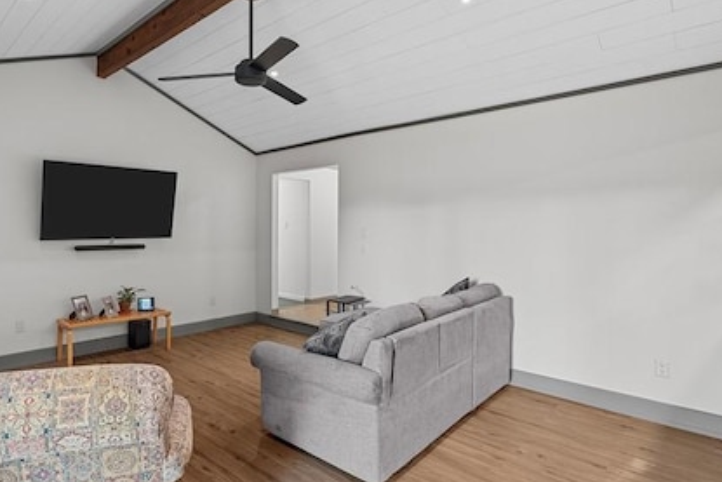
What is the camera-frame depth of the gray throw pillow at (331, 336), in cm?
297.9
